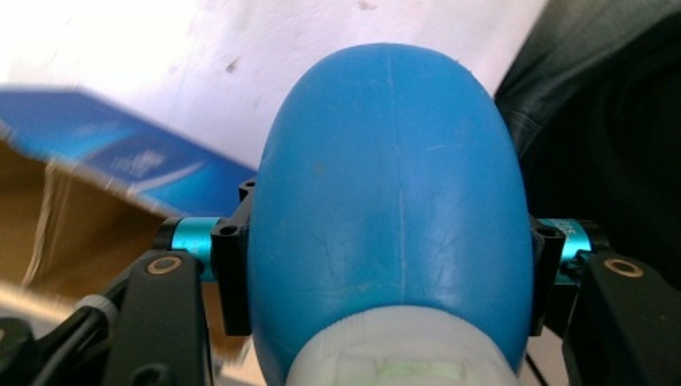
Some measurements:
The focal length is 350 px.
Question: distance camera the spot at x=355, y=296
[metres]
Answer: Approx. 0.063 m.

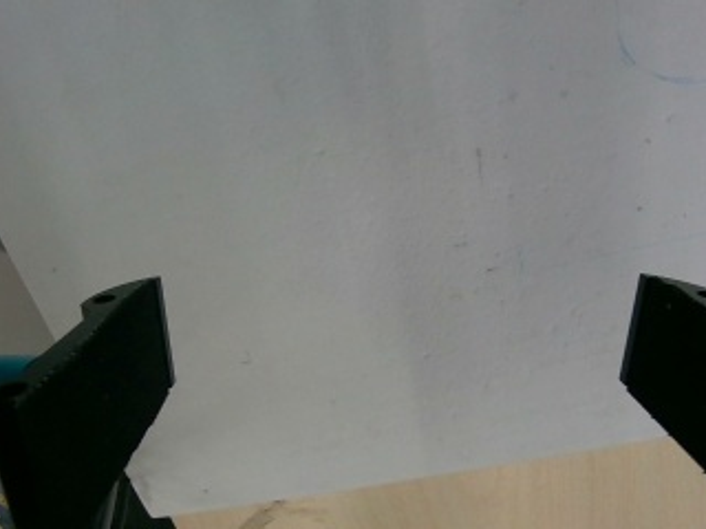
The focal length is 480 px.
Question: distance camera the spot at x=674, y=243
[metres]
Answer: Approx. 0.233 m.

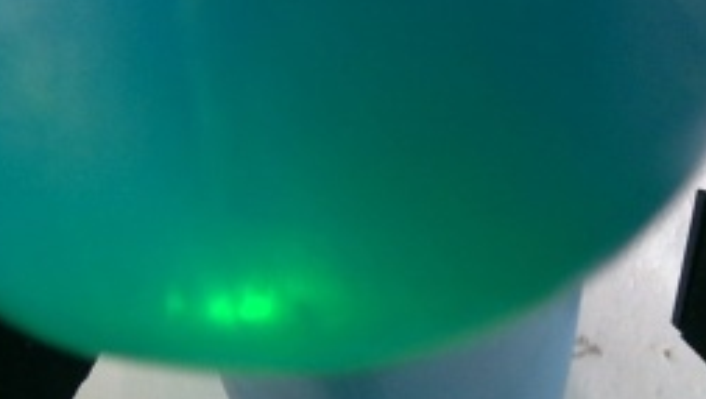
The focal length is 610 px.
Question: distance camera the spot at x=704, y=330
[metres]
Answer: Approx. 0.097 m.

